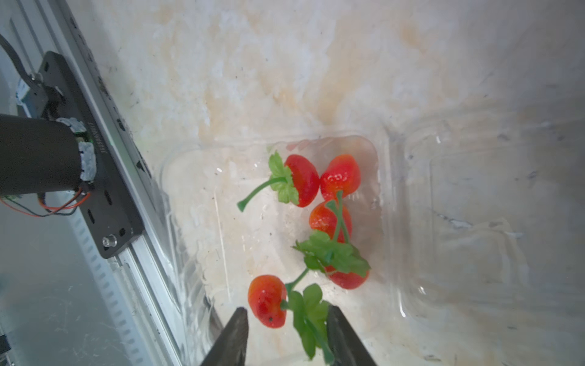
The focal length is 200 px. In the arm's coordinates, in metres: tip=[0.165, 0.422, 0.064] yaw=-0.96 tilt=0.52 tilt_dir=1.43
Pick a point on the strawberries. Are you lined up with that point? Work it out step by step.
Strawberries: pixel (302, 180)
Spot straight below the gripper: (293, 301)
Gap right in the picture ~ -0.003 m
Gap up in the picture ~ 0.053 m
Picture right, in the arm's axes = (cos(yaw), sin(yaw)) = (cos(-0.96), sin(-0.96)) = (0.574, -0.819)
Picture up, in the arm's axes = (-sin(yaw), cos(yaw)) = (0.819, 0.574)
Move = gap right * picture right + gap up * picture up = -0.003 * (0.574, -0.819) + 0.053 * (0.819, 0.574) = (0.042, 0.033) m
Goal = tip + move = (0.165, 0.422) + (0.042, 0.033) = (0.207, 0.455) m
Length of the move = sqrt(0.042**2 + 0.033**2) = 0.053 m
Lined up (within 0.02 m)? 0.053 >= 0.02, so no
